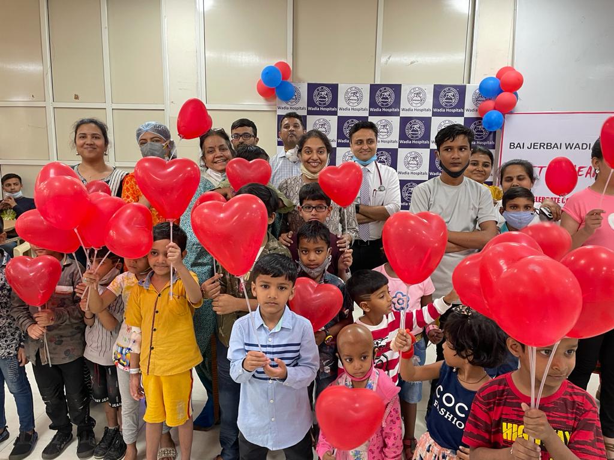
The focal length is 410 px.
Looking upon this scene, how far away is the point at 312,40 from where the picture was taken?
429 centimetres

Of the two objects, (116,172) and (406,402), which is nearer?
(406,402)

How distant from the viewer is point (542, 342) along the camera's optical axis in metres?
0.80

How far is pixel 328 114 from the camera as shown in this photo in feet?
14.2

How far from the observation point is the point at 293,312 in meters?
1.41

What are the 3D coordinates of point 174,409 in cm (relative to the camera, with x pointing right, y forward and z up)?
(-53, 162, -72)

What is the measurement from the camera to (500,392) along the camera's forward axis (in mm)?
996

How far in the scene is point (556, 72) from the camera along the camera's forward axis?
4109 mm

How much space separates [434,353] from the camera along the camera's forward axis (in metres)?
2.88

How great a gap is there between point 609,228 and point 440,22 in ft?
10.9

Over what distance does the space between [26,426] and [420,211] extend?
212cm

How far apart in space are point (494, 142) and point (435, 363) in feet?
11.6

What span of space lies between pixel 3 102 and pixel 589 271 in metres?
5.66

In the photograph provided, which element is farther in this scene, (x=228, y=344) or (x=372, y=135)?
(x=372, y=135)

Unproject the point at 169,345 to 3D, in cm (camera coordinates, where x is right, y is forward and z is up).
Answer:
(-54, 160, -46)

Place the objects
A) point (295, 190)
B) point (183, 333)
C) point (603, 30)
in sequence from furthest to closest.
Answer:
point (603, 30), point (295, 190), point (183, 333)

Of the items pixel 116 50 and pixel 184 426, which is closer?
pixel 184 426

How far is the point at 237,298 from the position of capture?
1591 mm

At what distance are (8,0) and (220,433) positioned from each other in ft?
17.0

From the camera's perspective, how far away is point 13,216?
4.14m

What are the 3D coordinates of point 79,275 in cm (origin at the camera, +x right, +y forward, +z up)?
(-103, 184, -21)

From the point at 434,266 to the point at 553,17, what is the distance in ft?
13.4

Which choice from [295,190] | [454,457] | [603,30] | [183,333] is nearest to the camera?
[454,457]
